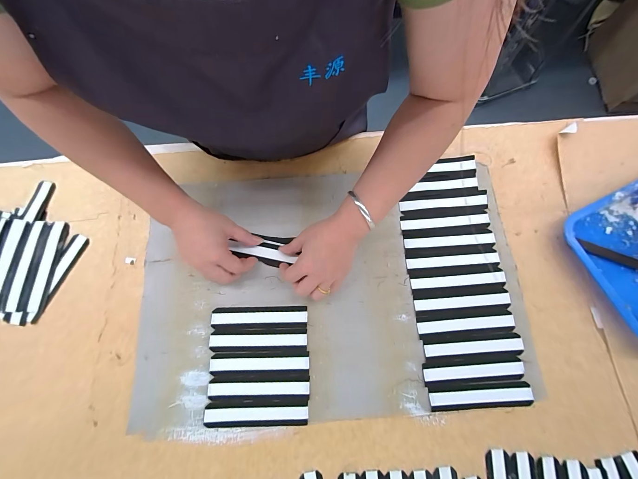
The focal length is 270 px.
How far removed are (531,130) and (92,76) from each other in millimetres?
604

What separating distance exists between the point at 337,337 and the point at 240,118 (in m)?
0.308

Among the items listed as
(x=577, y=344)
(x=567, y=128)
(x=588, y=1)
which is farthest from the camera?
(x=588, y=1)

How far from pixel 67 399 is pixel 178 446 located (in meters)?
0.169

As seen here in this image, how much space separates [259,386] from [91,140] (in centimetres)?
36.2

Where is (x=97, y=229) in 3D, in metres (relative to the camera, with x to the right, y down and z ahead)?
(-0.360, -0.017, 0.439)

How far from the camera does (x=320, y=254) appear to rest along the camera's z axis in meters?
0.356

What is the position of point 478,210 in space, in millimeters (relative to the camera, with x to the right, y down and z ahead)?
(264, -48, 449)

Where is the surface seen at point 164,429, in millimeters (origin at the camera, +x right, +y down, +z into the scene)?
(-207, 255, 363)

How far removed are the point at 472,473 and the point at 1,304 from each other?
27.73 inches

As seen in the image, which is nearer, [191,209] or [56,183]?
[191,209]

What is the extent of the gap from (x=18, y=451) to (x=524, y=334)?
0.699 m

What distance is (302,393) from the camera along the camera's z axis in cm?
37.3

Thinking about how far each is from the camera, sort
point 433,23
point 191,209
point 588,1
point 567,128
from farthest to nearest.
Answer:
point 588,1 → point 567,128 → point 191,209 → point 433,23

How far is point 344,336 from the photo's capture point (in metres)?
0.393

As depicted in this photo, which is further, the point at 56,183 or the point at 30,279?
the point at 56,183

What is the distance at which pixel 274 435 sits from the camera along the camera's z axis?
0.364 meters

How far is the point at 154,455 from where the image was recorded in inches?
14.05

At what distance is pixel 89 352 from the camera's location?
39.1cm

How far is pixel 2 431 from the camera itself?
36.0 centimetres

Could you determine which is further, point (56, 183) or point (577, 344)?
point (56, 183)

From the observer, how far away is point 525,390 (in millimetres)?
371

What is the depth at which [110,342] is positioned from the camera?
15.53 inches
